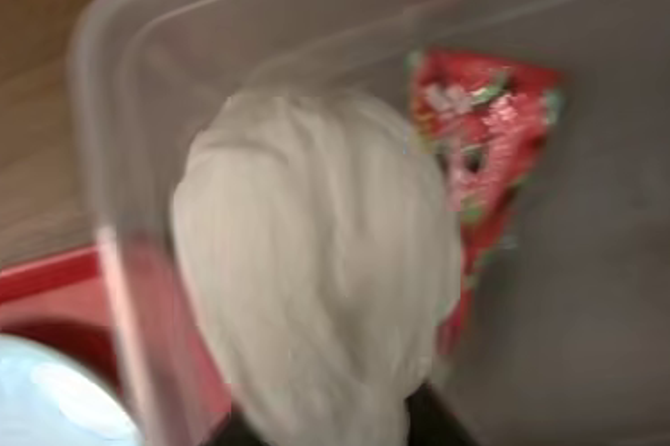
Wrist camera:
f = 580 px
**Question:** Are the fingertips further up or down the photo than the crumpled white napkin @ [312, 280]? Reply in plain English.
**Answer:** In the photo, the fingertips appear further down.

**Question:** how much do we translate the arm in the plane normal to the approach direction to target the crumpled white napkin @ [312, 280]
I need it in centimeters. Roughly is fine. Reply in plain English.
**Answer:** 0 cm left and 3 cm up.

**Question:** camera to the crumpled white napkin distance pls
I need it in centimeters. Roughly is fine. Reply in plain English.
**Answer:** It's about 8 cm away.

